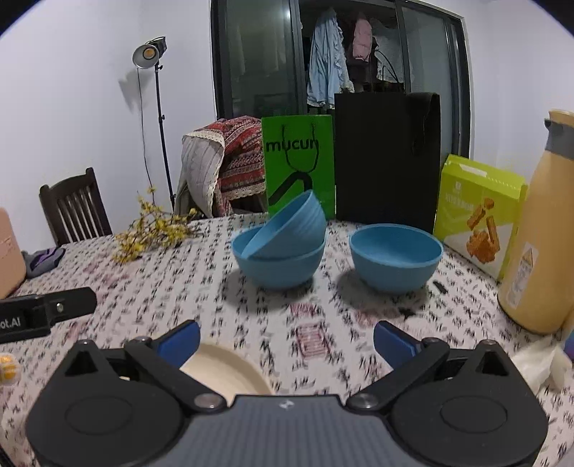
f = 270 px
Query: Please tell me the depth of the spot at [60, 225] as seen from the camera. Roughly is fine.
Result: About 82 cm.
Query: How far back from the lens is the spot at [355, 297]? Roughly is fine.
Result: The depth is 41 cm.
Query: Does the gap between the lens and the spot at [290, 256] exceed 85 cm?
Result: No
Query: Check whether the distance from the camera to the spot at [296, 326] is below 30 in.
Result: Yes
